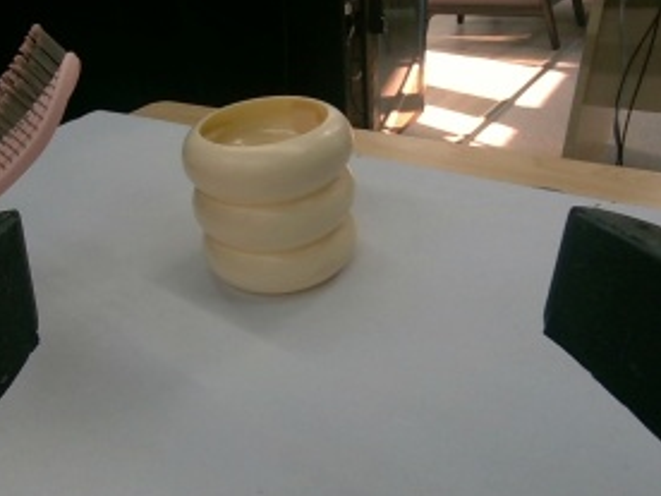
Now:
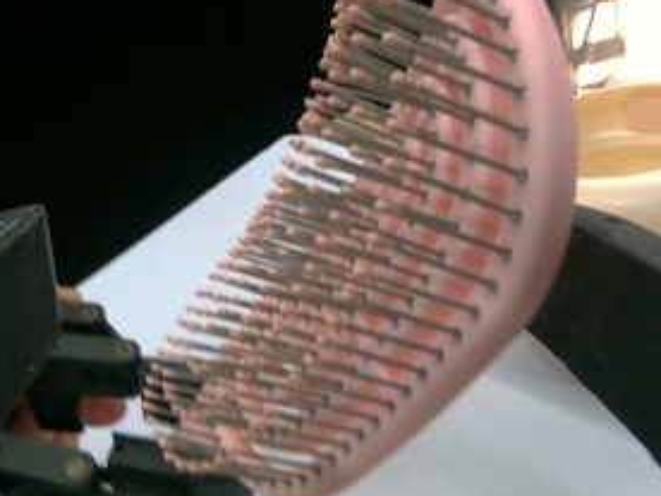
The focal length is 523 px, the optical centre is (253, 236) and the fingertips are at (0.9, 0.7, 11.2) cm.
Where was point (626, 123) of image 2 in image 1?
[291, 124]
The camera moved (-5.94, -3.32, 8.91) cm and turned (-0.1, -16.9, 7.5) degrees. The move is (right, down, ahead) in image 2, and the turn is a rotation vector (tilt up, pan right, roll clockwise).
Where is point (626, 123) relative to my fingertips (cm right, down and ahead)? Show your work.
In image 1: (291, 124)
Lens distortion: small
Corrected for the turn = (291, 124) rotated by (0.1, 16.9, -7.5) degrees = (437, 101)
Parallax in x = 437 - 626 = -189 px
Pixels from centre = 437 - 253 = 184 px
Depth = (focal length × move right - pixels from centre × move ahead) / parallax = (523 × (-5.94) - 184 × 8.91) / (-189) = (-3106.62 - 1639.44) / (-189) = -4746.06 / (-189) = 25.1 cm
Right of the camera ≈ 18.1 cm
Down from the camera ≈ -5.5 cm
From the fingertips = (right, down, depth) - fingertips = (18.1, -5.5, 25.1) - (0.9, 0.7, 11.2) = (17.2, -6.2, 13.9) cm
Would closing now pinch that exact spot? no
